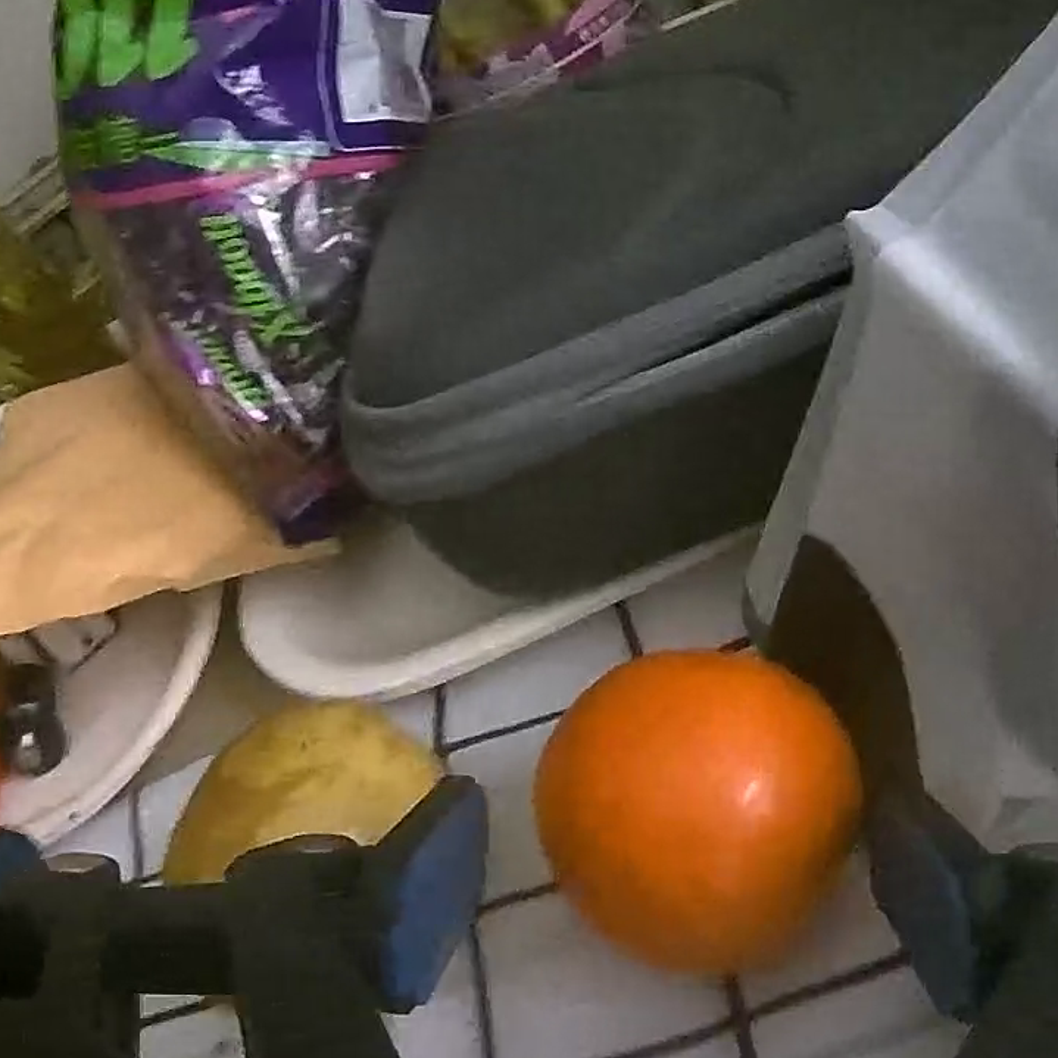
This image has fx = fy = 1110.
If the orange at pixel [696, 783] were pushed a little toward the right edge of the frame, would it get farther from the centre?
Answer: yes
For a narrow frame that holds only half the photo, left or right, which half should go in so the orange at pixel [696, 783] is excluded?
Answer: left
